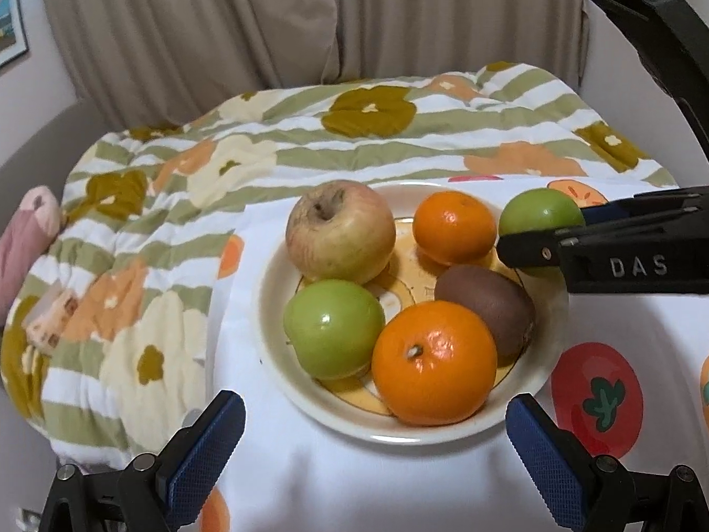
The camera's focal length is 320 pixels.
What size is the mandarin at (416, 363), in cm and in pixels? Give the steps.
True size ≈ 5.9 cm
Opposite edges: (371, 363), (497, 363)
Size in pixels = 497 - 371 = 126 px
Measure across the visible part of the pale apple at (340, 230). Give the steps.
True size ≈ 6.8 cm
Opposite edges: (286, 227), (395, 235)
Size in pixels = √((395 - 286)² + (235 - 227)²) = 109 px
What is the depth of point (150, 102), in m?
0.905
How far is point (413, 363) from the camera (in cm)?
13.4
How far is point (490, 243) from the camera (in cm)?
20.6
